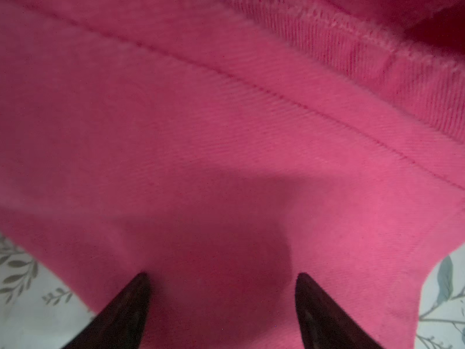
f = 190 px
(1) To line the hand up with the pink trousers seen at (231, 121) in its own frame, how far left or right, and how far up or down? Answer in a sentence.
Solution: The in-plane displacement from the gripper axis to the pink trousers seen at (231, 121) amounts to 0.3 centimetres to the right and 6.9 centimetres up.
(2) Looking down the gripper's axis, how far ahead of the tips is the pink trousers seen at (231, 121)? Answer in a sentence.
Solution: Counting only the direction the gripper points, the pink trousers seen at (231, 121) is ahead of the jaw tips by 2.0 centimetres.
